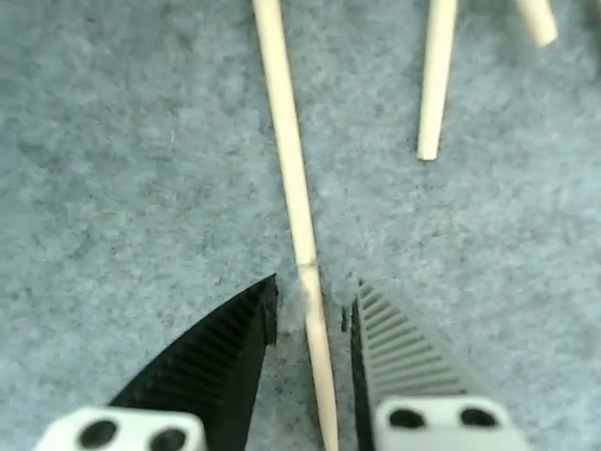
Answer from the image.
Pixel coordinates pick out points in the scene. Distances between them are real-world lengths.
Tell me the distance between point (93, 419) and point (365, 288).
7.4 centimeters

Tell me the distance between point (488, 417) and point (592, 401).
10.2 centimeters

Tell me the distance between point (404, 343) and point (523, 301).
6.3 centimeters

